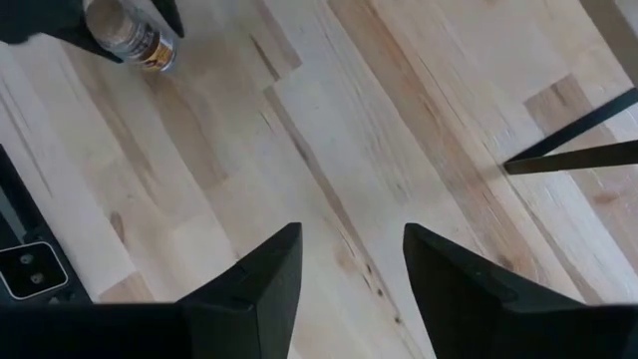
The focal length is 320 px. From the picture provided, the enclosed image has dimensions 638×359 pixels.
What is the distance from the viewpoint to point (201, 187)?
0.915 ft

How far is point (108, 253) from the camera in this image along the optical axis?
286 millimetres

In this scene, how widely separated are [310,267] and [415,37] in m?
0.210

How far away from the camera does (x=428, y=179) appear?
0.864 ft

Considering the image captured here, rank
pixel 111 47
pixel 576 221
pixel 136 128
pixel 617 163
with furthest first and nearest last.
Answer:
pixel 136 128
pixel 576 221
pixel 111 47
pixel 617 163

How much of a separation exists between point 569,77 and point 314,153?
213 millimetres

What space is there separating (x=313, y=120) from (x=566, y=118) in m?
0.203

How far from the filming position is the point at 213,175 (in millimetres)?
278

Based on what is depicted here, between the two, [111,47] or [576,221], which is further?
[576,221]

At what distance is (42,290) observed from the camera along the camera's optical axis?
25.6cm

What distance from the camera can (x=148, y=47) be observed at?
25.1 centimetres

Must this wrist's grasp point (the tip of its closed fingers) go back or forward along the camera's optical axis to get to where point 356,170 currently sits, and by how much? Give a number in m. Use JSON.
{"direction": "forward", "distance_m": 0.159}

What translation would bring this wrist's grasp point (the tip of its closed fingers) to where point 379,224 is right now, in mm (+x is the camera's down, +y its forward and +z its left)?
(18, 157, -34)

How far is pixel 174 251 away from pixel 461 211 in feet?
0.804

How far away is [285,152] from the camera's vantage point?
0.273 m

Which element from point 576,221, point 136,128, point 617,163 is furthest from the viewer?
point 136,128

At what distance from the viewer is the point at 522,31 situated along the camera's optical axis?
257mm

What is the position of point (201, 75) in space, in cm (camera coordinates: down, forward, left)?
(-9.2, 27.9, 10.8)

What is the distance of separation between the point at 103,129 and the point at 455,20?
31.8cm

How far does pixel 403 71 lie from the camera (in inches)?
10.45

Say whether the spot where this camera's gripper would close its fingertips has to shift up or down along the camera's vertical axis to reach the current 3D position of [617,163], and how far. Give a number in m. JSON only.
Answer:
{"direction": "up", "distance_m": 0.027}

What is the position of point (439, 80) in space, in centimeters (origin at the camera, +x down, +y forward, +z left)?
(-8.2, 26.3, -9.3)

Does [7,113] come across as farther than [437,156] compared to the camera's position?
Yes

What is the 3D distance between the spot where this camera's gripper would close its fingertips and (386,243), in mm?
165

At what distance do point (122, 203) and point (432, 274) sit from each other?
290 millimetres

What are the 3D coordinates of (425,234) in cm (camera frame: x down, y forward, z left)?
(1.6, 9.4, -2.9)

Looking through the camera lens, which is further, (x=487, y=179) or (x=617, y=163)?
(x=487, y=179)
